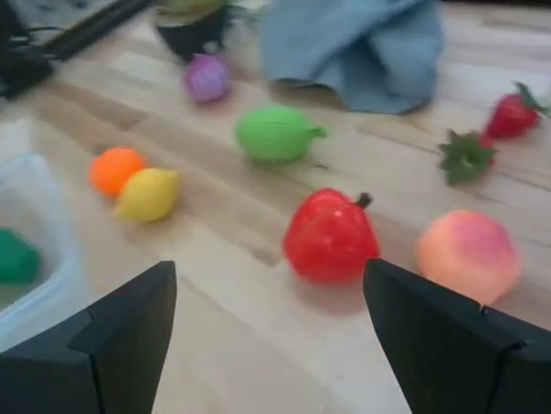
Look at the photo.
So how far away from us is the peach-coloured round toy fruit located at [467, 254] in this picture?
19.9 centimetres
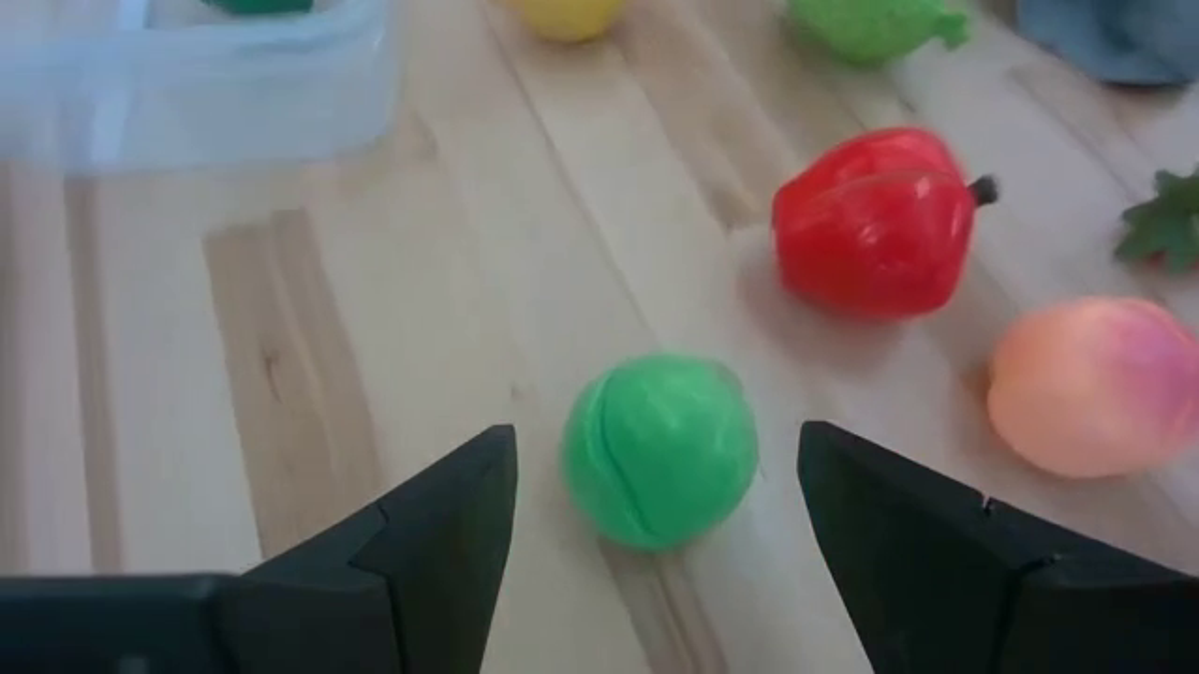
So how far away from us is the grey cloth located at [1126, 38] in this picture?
26.2 centimetres
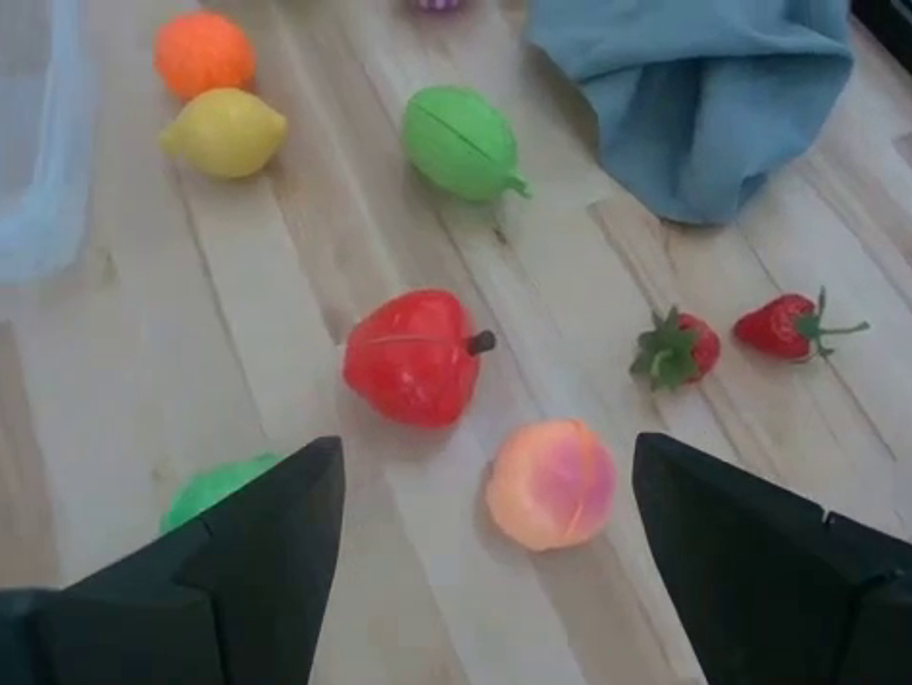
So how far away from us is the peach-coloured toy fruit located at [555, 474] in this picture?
24.5 centimetres
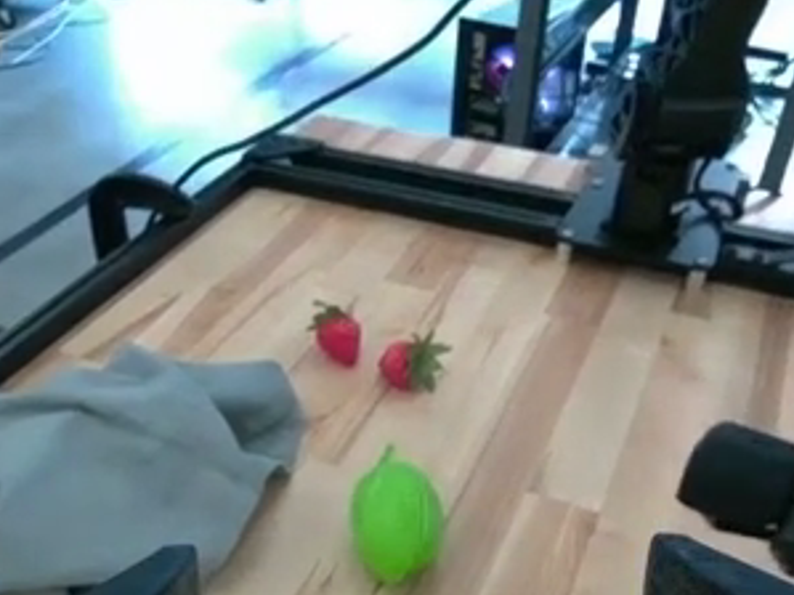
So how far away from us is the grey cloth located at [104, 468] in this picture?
45.6 centimetres
